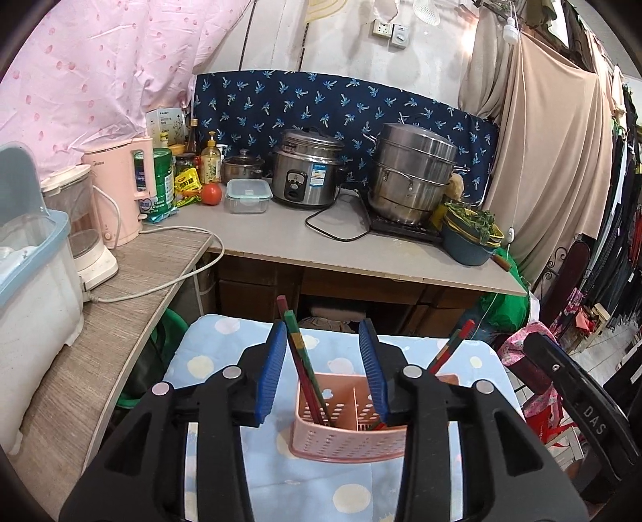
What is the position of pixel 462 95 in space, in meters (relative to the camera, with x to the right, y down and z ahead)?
(0.718, -0.844, 0.900)

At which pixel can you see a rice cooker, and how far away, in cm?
[307,168], 77.2 cm

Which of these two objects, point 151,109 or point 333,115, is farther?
point 333,115

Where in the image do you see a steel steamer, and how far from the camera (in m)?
(413, 173), 0.700 m

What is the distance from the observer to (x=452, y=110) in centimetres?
86.8

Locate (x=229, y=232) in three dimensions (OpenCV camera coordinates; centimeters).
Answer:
(-25.8, -7.8, 65.3)

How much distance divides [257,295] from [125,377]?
1.928 feet

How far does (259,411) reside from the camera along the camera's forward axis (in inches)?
2.54

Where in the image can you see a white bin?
[32,288]

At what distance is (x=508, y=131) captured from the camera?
2.531 ft

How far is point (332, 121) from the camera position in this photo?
93.2cm

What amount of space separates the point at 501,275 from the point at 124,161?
3.983 feet

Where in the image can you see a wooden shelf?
(100, 329)

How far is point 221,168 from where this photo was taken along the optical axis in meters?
0.913

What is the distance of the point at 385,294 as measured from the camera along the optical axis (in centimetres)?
80.6

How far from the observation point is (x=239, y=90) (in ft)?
2.777

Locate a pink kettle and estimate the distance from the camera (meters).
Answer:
(120, 193), 0.413 meters

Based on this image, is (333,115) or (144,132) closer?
(144,132)

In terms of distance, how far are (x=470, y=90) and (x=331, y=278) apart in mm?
1156

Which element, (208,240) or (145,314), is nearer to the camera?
(145,314)

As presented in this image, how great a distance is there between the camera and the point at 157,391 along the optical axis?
61 mm

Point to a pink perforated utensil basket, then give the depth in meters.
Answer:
(345, 439), 0.196 meters

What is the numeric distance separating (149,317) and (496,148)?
1412 mm
